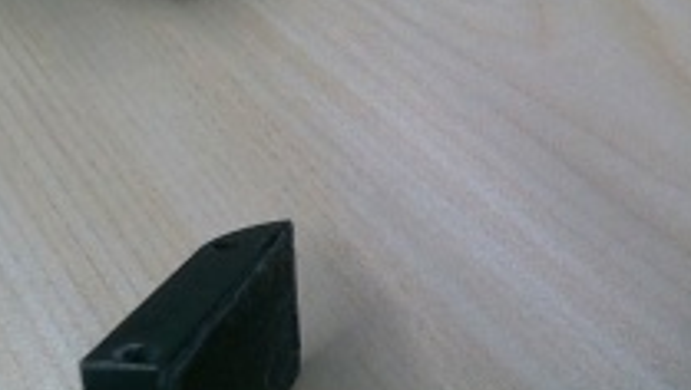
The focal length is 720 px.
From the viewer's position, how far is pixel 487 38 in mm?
135

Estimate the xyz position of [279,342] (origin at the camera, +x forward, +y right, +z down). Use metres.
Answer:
(0.086, -0.007, 0.017)

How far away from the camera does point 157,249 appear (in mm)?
123

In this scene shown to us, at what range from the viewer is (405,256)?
0.115m

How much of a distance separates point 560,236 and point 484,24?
0.047m

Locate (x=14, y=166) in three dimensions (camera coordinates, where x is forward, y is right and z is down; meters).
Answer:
(0.136, -0.056, -0.005)

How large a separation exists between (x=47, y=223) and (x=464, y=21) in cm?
8.1

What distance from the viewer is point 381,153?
4.92 inches

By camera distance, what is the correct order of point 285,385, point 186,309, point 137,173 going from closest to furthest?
point 186,309
point 285,385
point 137,173

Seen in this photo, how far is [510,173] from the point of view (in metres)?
0.119

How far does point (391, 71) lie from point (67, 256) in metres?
0.063

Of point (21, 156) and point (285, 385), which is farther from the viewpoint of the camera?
point (21, 156)

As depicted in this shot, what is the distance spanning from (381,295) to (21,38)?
3.57 inches

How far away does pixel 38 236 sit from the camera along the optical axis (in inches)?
5.04

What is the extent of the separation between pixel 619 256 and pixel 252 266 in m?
0.060

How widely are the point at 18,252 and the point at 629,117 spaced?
10.5cm

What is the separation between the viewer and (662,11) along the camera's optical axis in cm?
13.2

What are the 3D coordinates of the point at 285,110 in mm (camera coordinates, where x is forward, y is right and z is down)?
(133, -10, -15)

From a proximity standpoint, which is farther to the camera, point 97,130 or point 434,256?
point 97,130

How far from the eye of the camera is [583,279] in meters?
0.107

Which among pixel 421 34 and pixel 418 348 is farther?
pixel 421 34

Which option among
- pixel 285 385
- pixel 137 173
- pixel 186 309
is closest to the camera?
pixel 186 309

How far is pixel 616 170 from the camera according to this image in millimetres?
116
